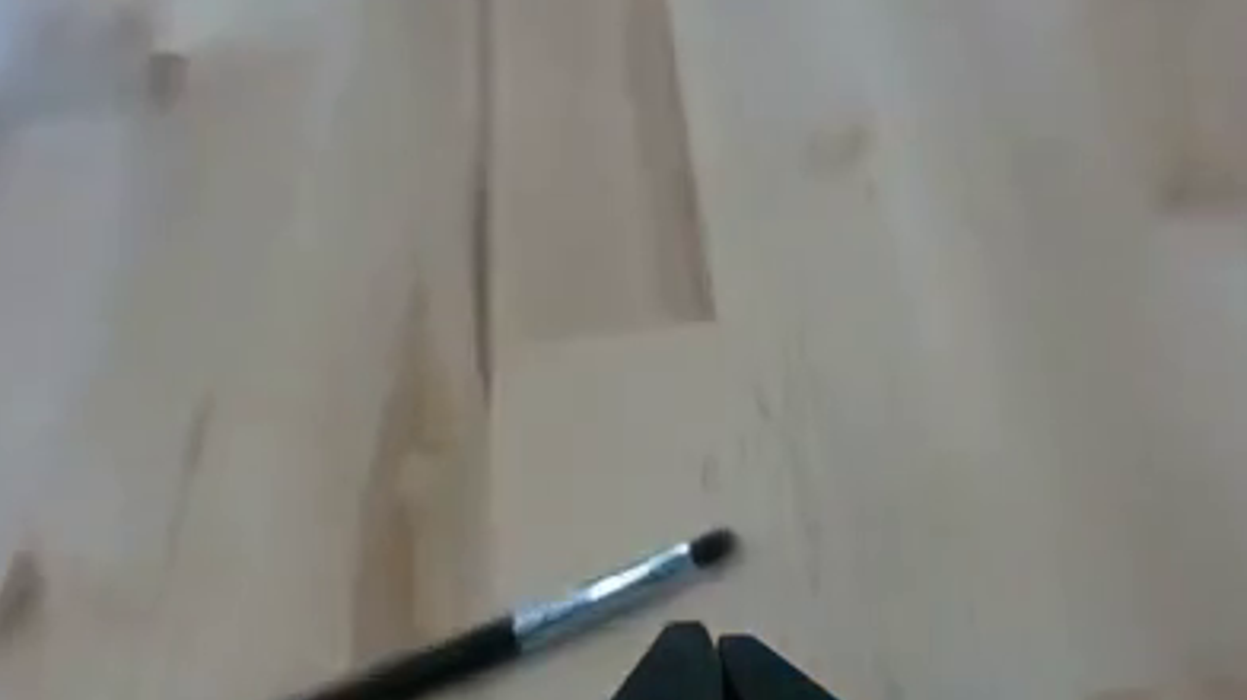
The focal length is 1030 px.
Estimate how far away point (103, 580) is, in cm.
17.8
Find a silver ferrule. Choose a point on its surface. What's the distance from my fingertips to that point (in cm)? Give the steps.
Where the fingertips would meet: at (728, 676), depth ≈ 11.0 cm
Silver ferrule: at (548, 618), depth ≈ 16.6 cm
Forward = object depth - fingertip depth = 16.6 - 11.0 = 5.6 cm
Right of the fingertips ≈ -2.4 cm
Down from the fingertips ≈ 0.1 cm
Distance = √(forward² + right² + down²) = √(5.6² + (-2.4)² + 0.1²) = 6.1 cm
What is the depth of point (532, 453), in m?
0.18
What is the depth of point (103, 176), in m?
0.24
